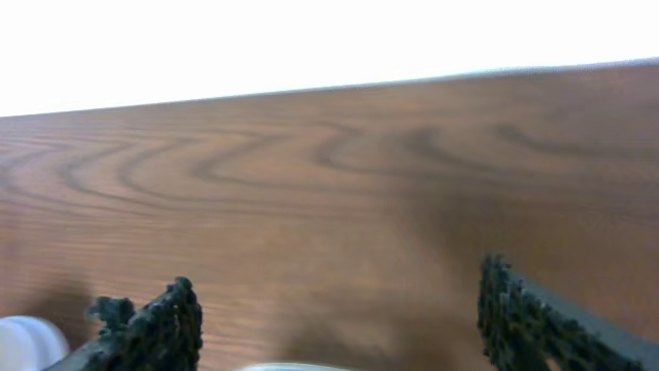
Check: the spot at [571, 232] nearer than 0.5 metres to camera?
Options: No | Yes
Yes
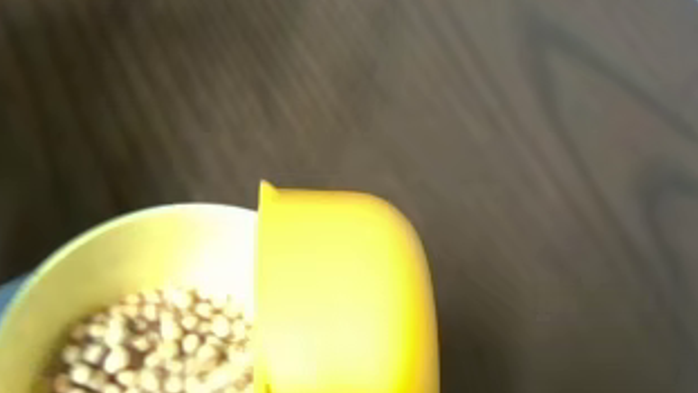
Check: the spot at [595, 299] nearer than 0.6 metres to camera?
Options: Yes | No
Yes
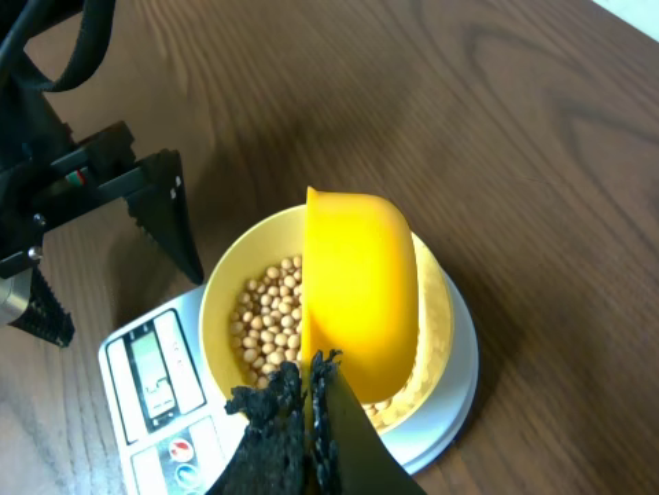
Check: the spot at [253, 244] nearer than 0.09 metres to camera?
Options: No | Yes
No
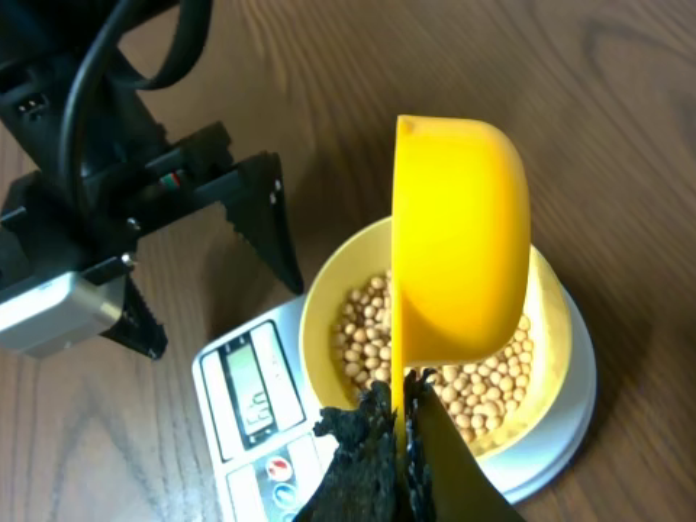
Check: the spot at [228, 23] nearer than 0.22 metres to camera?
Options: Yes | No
No
